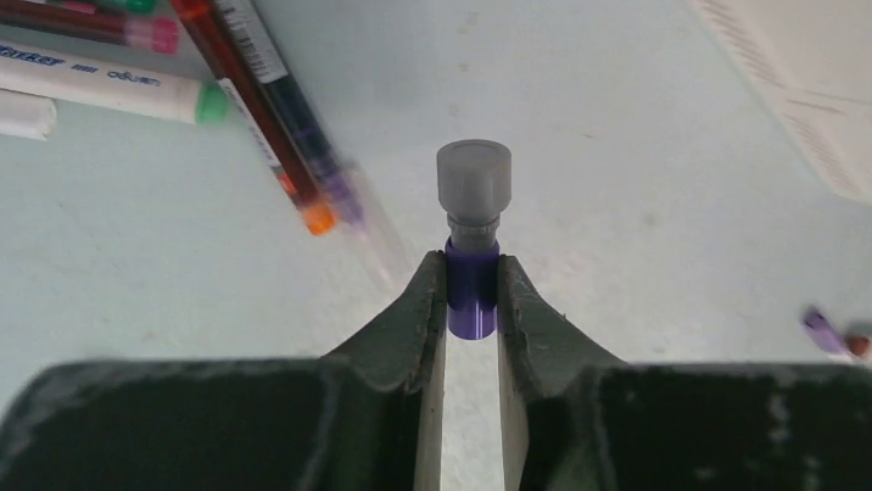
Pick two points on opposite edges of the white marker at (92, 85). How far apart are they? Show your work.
Actual size ≈ 1.2 cm
Endpoints: (89, 103), (98, 61)
Size in the image = sqrt((98 - 89)^2 + (103 - 61)^2) = 43 px
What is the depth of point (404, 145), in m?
0.186
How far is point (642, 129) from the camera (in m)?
0.216
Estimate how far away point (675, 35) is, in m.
0.205
